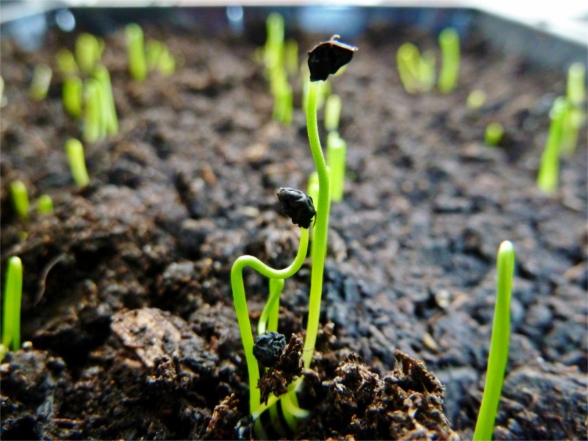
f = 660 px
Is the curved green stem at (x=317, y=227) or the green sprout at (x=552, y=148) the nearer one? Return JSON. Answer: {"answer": "curved green stem"}
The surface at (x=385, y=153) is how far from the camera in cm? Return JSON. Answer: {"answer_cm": 15.7}
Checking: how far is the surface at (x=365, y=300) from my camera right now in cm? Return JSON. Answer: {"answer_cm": 10.3}
